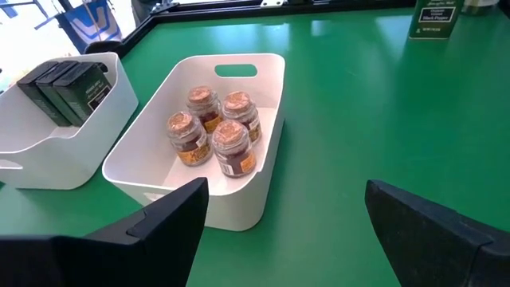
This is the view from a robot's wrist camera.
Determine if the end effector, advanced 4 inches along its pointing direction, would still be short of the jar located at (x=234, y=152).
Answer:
yes
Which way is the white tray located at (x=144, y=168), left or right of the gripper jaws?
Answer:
left
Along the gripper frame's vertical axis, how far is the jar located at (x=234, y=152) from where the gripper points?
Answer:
1.5 inches down
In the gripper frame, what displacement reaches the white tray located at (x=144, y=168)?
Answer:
5.1 inches left, 2.4 inches down and 6.0 inches forward
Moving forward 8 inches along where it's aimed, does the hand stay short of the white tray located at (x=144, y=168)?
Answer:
no
